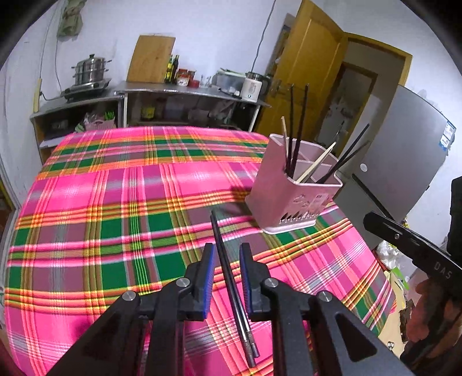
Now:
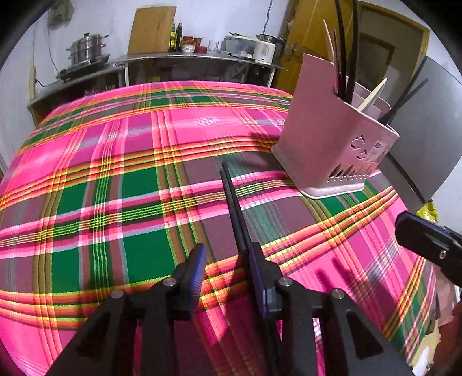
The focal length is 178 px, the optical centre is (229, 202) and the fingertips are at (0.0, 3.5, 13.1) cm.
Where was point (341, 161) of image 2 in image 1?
[288, 211]
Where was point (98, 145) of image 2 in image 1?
[123, 189]
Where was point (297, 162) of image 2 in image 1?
[260, 210]
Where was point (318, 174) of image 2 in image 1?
[273, 219]
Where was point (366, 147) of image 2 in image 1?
[308, 199]
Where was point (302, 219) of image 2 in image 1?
[261, 248]
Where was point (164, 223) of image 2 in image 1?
[179, 248]
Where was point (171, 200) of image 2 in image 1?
[182, 234]
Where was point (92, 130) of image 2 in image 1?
[113, 173]
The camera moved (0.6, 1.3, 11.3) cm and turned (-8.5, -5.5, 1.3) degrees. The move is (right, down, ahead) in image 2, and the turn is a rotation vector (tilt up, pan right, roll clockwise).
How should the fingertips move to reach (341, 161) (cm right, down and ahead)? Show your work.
Match in image 1: (288, 211)
Lens distortion: too large to triangulate
Depth by eye ≈ 15.2 cm
Right of the camera ≈ 11.5 cm
Down from the camera ≈ -4.1 cm
From the fingertips = (right, down, depth) - fingertips = (11.5, -4.1, 15.2) - (0.0, 3.5, 13.1) = (11.5, -7.6, 2.1) cm
If I closed now, would that point be between the fingertips? no
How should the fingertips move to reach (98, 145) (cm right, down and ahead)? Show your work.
Match in image 1: (123, 189)
Lens distortion: too large to triangulate
Depth by eye ≈ 17.8 cm
Right of the camera ≈ -17.3 cm
Down from the camera ≈ -7.5 cm
From the fingertips = (right, down, depth) - fingertips = (-17.3, -7.5, 17.8) - (0.0, 3.5, 13.1) = (-17.3, -11.0, 4.7) cm
If I closed now, would that point be between the fingertips? no
